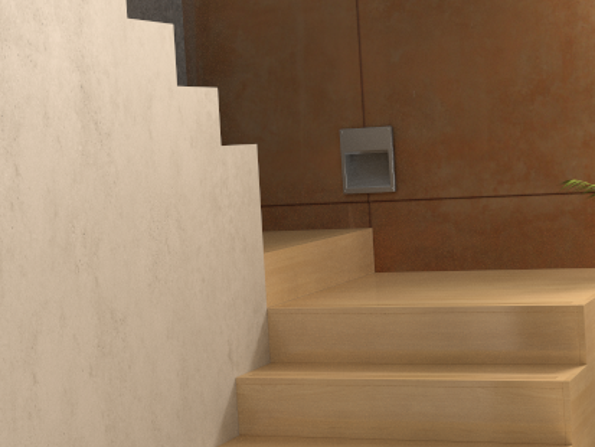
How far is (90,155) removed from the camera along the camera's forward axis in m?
3.31

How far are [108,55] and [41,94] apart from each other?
12.9 inches

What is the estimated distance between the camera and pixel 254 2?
526 cm

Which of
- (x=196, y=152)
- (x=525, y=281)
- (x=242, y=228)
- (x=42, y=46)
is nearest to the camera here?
(x=42, y=46)

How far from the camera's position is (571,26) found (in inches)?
186

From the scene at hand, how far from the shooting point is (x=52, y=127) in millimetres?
3169

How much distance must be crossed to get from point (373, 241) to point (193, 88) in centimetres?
152

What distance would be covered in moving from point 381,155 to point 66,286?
7.15 feet

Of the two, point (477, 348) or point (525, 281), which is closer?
point (477, 348)

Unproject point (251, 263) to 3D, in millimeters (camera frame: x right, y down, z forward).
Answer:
(-146, 126, 4136)

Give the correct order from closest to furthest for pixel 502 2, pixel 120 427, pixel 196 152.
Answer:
pixel 120 427 < pixel 196 152 < pixel 502 2

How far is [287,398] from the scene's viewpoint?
3944 millimetres

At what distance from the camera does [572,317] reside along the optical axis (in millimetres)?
3811

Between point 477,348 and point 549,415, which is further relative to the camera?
point 477,348

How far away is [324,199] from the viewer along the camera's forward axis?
17.1 feet

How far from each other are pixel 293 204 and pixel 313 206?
9cm

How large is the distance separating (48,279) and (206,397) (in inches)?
34.1

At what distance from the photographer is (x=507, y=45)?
4.84m

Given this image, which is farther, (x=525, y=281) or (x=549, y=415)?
(x=525, y=281)

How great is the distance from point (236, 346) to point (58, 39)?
1.25m

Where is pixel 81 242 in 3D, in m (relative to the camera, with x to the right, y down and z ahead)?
(-0.54, 0.05, 3.27)

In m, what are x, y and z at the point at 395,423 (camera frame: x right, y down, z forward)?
(0.29, 0.59, 3.80)

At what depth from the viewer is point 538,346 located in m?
3.86
